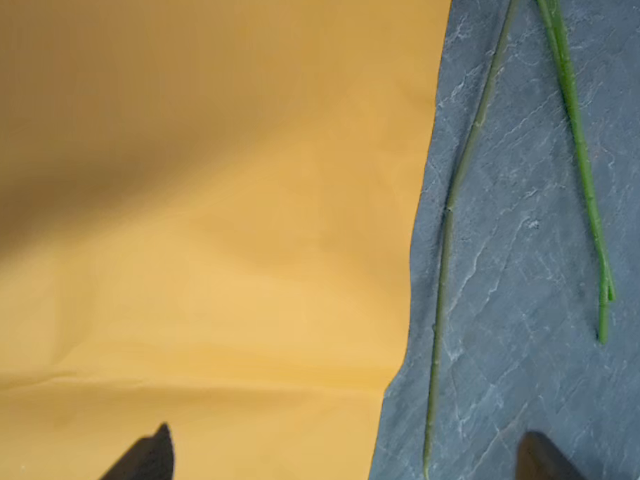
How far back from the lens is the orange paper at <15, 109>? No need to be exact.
14 cm.
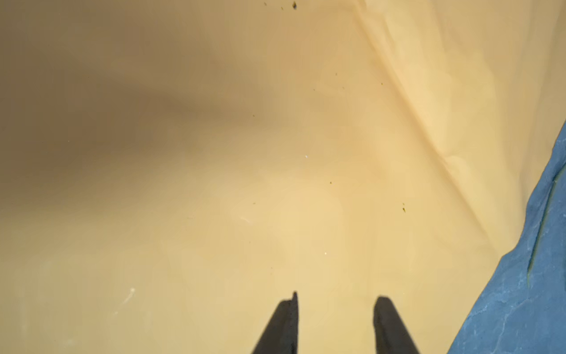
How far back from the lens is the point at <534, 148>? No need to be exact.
28 cm.
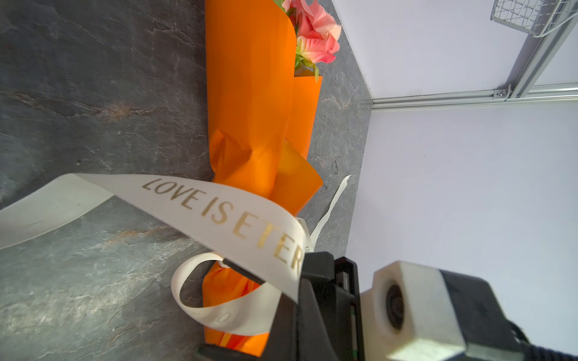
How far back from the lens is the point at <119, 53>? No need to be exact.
16 cm.
